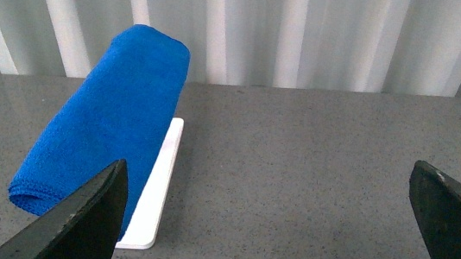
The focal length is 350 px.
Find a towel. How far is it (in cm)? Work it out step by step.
Pixel: (106, 119)
Endpoints: (61, 108), (159, 149)
Size in pixels = sqrt((159 - 61)^2 + (149 - 108)^2) = 106 px
Physical size ≈ 10.2 cm
Distance from the camera = focal length * physical size / size in pixels = 350 * 10.2 / 106 = 33.7 cm
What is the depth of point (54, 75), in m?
0.719
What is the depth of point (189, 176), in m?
0.477
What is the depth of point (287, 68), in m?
0.678
